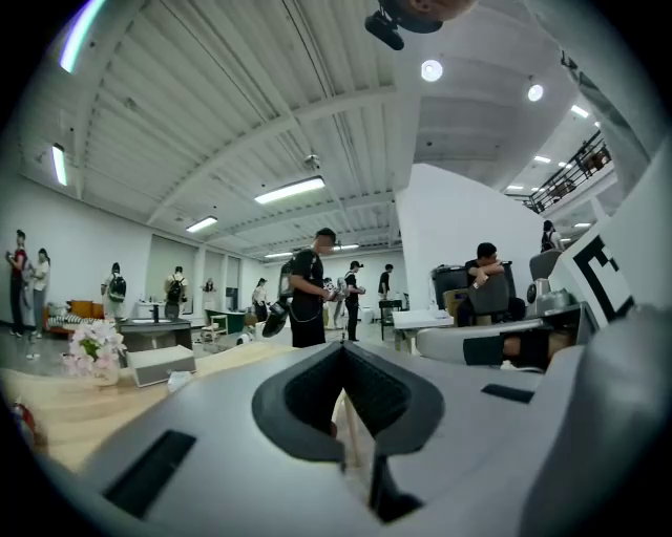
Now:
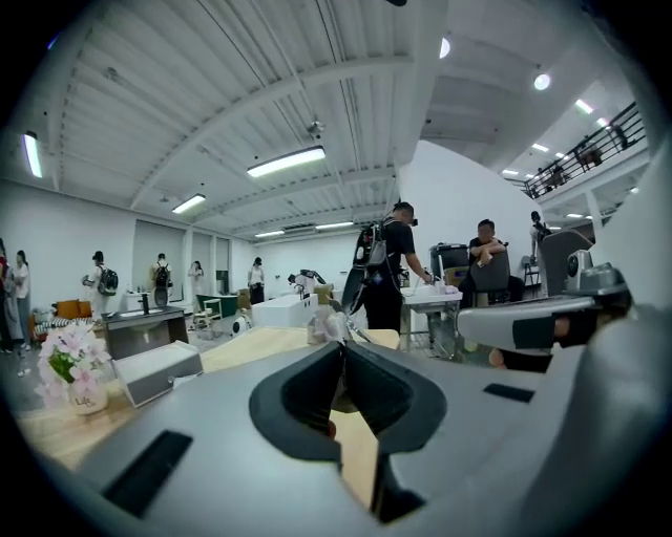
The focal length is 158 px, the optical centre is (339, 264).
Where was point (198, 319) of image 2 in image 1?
[205, 333]
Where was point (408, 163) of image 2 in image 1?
[405, 188]
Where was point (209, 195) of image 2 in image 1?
[221, 217]
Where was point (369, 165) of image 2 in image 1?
[369, 191]
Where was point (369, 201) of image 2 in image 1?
[372, 225]
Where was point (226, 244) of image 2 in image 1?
[237, 263]
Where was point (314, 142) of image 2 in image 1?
[314, 172]
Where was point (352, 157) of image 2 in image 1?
[352, 184]
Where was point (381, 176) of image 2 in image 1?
[381, 201]
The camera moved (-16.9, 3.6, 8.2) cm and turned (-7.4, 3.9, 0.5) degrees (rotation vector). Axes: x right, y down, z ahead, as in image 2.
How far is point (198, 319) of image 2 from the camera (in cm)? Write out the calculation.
Match in image 1: (205, 333)
Lens distortion: too large to triangulate
Depth ≈ 233.2 cm
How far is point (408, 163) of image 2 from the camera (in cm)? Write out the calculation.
Match in image 1: (405, 188)
Lens distortion: too large to triangulate
Depth ≈ 210.6 cm
